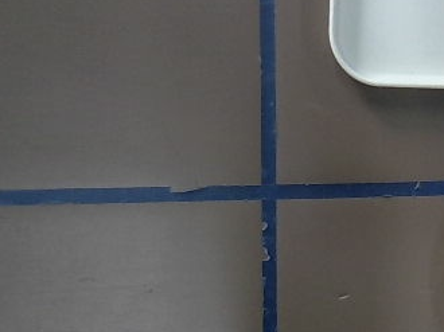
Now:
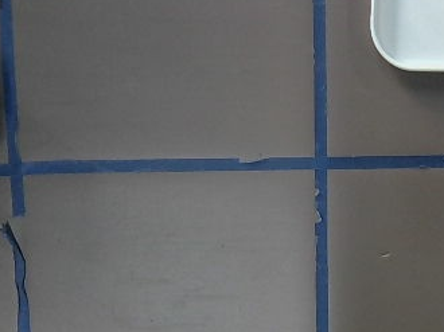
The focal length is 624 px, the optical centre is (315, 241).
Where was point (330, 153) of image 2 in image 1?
[279, 181]
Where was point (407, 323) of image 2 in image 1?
out of view
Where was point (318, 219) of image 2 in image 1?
[266, 257]
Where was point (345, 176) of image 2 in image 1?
[297, 207]
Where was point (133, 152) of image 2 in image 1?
[36, 179]
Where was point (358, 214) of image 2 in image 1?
[312, 251]
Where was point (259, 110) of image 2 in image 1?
[192, 129]
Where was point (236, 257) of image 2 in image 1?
[167, 304]
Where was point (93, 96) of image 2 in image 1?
out of view
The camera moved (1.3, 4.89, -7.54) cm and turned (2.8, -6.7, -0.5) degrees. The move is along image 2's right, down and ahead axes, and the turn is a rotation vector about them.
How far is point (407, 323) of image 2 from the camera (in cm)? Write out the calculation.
Same point in image 1: out of view, so can't triangulate
Depth by eye ≈ 50.3 cm
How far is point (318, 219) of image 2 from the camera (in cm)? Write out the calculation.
Same point in image 1: (266, 257)
Lens distortion: small
Without the rotation = (266, 257) rotated by (-2.8, 6.7, 0.5) degrees = (339, 287)
Shift in y = 287 - 219 = 68 px
Pixels from centre = 287 - 241 = 46 px
Depth = (focal length × move down - pixels from centre × move ahead) / shift = (624 × 4.89 - 46 × (-7.54)) / 68 = (3051.36 - (-346.84)) / 68 = 3398.2 / 68 = 50.0 cm
